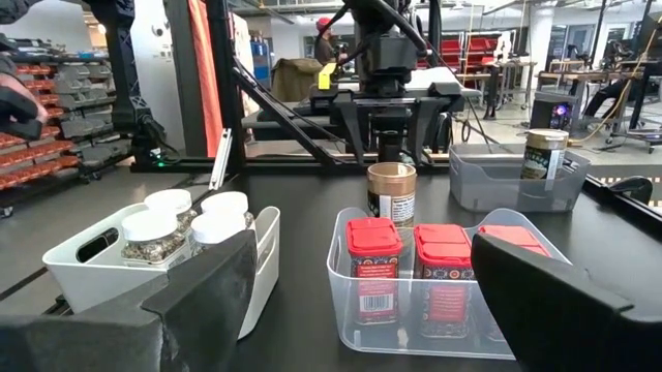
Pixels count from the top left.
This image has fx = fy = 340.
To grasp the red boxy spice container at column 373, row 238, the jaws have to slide right.
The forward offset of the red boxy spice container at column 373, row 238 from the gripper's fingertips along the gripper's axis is 16.4 centimeters.
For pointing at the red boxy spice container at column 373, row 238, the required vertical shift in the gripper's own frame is down.
